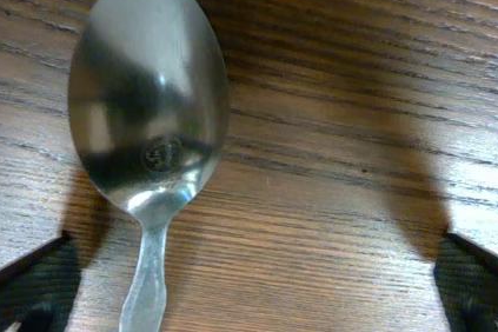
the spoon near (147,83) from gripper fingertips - 5.3 centimetres
